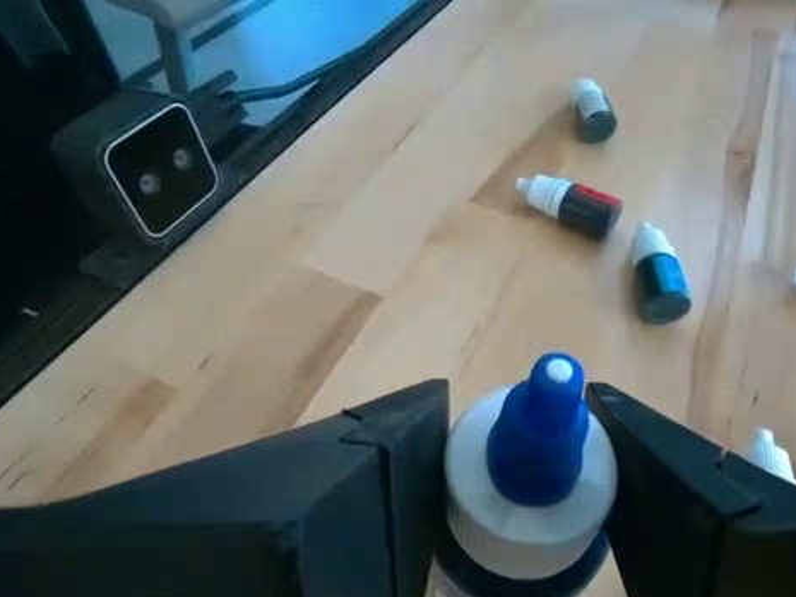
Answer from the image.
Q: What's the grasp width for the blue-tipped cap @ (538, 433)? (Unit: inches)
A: Something like 0.5 in.
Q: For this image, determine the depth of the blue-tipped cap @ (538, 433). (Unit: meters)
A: I'd estimate 0.075 m.
